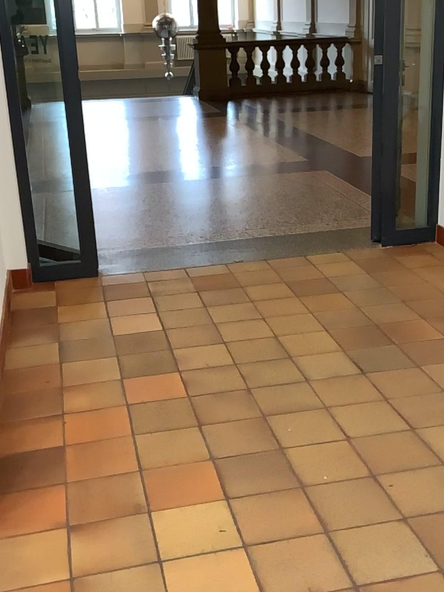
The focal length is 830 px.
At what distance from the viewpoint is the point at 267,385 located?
11.3 ft

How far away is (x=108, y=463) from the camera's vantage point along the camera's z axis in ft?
9.56

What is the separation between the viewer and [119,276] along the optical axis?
4.73 meters

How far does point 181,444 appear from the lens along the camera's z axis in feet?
9.89

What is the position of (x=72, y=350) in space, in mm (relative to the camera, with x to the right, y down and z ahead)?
(-681, 249, 3836)

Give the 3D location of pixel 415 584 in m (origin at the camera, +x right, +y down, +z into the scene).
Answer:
(0.53, 0.78, 2.27)

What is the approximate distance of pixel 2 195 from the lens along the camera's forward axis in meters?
4.16

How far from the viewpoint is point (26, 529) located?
8.48 ft

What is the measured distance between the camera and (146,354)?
12.4 ft

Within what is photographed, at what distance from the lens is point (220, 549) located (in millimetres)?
2445

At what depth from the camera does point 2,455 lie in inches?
118

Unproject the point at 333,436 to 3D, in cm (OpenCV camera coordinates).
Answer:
(41, 51, 303)
